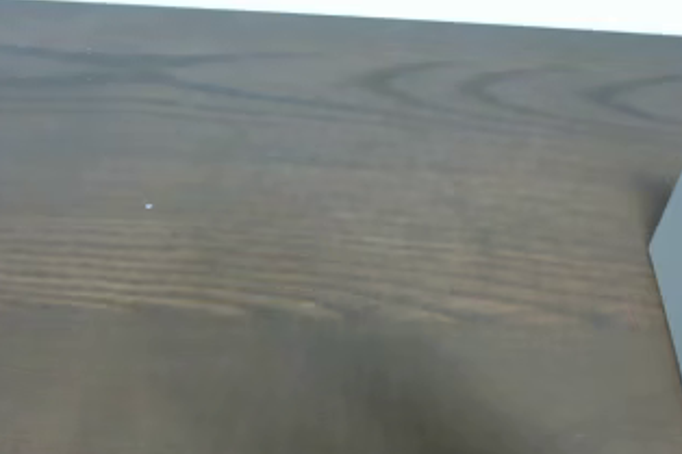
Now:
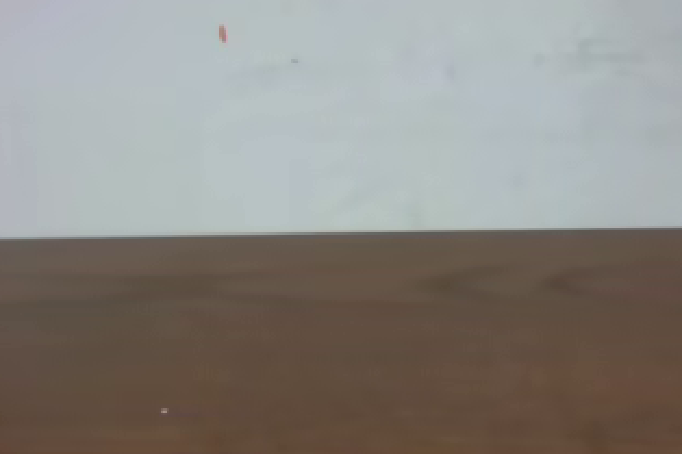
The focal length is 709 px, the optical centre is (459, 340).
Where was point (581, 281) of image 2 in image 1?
[493, 86]
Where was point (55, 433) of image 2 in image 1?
[61, 223]
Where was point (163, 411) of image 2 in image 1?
[147, 205]
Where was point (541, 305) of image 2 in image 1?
[457, 110]
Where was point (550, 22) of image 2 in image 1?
out of view
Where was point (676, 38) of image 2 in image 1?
out of view
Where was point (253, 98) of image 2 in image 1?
out of view
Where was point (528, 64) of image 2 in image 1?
out of view
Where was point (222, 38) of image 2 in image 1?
out of view
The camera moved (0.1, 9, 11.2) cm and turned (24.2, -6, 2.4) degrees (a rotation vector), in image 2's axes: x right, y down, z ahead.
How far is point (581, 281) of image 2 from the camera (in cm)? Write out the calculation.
In image 1: (493, 86)
Lens distortion: small
With the camera's turn undone = (493, 86) rotated by (-24.2, 6, -2.4) degrees = (561, 392)
Disparity in y = 392 - 281 = 111 px
Pixels from centre = 392 - 340 = 52 px
Depth = (focal length * move down - pixels from centre * move ahead) / disparity = (709 * 9 - 52 * 11.2) / 111 = (6381 - 582.4) / 111 = 5798.6 / 111 = 52.2 cm
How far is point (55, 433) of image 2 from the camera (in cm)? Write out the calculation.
In image 1: (61, 223)
Lens distortion: small
With the camera's turn undone = (61, 223) rotated by (-24.2, 6, -2.4) degrees = (148, 541)
Disparity in y = 541 - 433 = 108 px
Pixels from centre = 541 - 340 = 201 px
Depth = (focal length * move down - pixels from centre * move ahead) / disparity = (709 * 9 - 201 * 11.2) / 108 = (6381 - 2251.2) / 108 = 4129.8 / 108 = 38.2 cm
